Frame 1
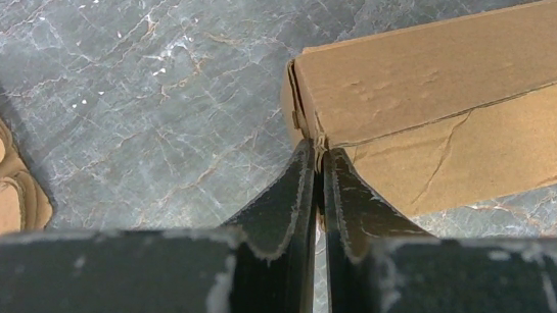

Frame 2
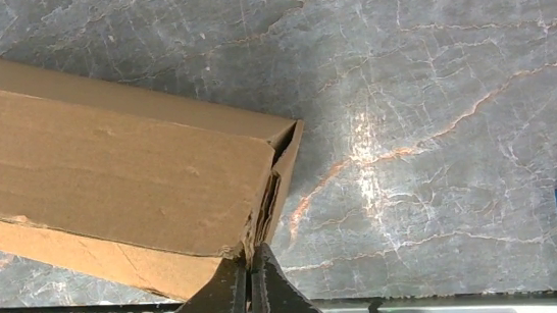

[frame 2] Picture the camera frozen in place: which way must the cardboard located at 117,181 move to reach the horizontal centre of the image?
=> right
